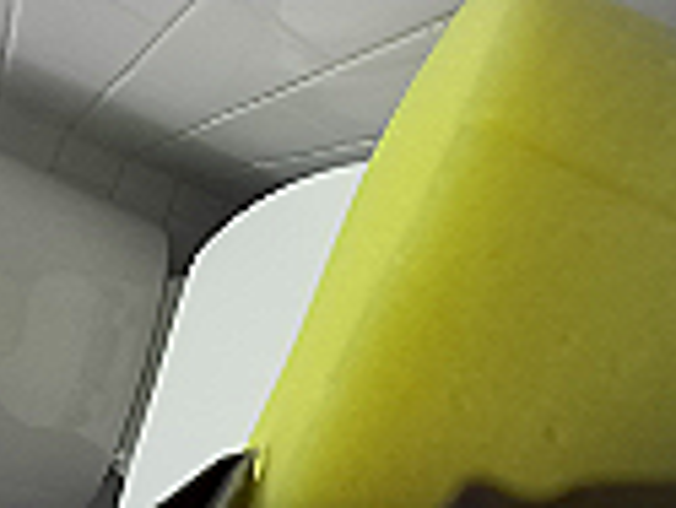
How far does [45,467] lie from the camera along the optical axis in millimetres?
415

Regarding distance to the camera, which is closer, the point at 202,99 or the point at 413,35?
the point at 413,35

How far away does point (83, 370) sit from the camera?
0.409 m

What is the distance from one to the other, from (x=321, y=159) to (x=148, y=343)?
0.767 ft

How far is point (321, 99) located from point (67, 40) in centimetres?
19.2

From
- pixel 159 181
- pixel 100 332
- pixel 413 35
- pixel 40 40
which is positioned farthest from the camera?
pixel 159 181

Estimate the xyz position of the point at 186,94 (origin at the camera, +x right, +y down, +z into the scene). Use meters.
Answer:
(-0.119, -0.126, 0.370)

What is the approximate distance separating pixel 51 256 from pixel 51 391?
0.118 m

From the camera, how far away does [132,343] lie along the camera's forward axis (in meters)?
0.428

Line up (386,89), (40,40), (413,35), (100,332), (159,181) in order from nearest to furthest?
(413,35), (386,89), (40,40), (100,332), (159,181)

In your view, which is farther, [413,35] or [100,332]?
[100,332]

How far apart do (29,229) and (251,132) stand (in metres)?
0.216

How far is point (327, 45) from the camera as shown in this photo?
0.848 ft

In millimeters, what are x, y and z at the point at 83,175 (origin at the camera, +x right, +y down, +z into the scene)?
(-323, -100, 593)

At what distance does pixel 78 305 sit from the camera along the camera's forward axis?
41.5 centimetres

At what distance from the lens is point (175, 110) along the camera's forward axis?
16.16 inches

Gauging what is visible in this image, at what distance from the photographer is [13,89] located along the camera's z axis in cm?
47.9

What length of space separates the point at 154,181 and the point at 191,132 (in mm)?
216

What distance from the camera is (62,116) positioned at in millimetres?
519

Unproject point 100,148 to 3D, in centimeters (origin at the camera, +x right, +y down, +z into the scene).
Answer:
(-30.5, -13.5, 59.7)

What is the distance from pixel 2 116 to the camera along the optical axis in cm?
54.0

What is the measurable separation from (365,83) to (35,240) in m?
0.324

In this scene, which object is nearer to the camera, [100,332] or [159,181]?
[100,332]
